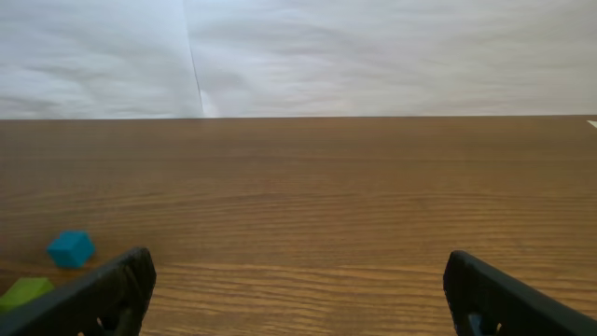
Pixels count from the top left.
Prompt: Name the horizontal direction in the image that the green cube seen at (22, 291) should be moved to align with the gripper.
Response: right

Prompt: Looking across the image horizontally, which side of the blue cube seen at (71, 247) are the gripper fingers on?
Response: right

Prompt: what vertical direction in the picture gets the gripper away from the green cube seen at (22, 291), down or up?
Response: up

